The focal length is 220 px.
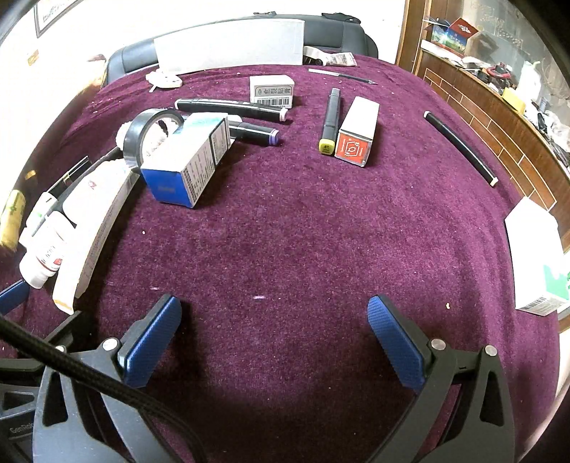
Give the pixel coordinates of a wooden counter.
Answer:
(500, 117)

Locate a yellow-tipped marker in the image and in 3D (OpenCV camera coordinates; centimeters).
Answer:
(329, 120), at (4.4, -10.7, 19.2)

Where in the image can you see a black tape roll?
[148,138]

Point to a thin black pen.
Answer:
(461,146)

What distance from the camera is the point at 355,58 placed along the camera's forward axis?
1.385ft

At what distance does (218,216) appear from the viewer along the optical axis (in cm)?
14.2

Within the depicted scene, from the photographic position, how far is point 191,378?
0.09 metres

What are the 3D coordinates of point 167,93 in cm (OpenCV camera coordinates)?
(-19.3, -23.2, 27.7)

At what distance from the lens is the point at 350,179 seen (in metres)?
0.17

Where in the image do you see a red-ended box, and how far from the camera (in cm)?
(356, 135), 15.6 cm

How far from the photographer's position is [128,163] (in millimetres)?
127

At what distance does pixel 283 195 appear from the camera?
15.3 centimetres

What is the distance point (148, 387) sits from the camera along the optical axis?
3.12 inches

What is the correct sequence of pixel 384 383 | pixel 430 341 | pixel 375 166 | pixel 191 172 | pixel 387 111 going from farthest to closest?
pixel 387 111 > pixel 375 166 > pixel 191 172 > pixel 384 383 > pixel 430 341

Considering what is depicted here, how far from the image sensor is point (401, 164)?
0.596ft

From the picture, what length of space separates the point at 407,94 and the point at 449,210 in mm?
290

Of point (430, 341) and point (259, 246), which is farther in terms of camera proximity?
point (259, 246)

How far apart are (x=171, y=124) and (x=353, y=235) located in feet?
0.53

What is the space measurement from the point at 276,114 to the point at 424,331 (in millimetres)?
222

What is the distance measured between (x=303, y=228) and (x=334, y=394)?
0.10 m

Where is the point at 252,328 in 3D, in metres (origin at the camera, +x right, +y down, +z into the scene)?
(-0.016, 0.049, 0.104)

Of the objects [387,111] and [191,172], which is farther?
[387,111]
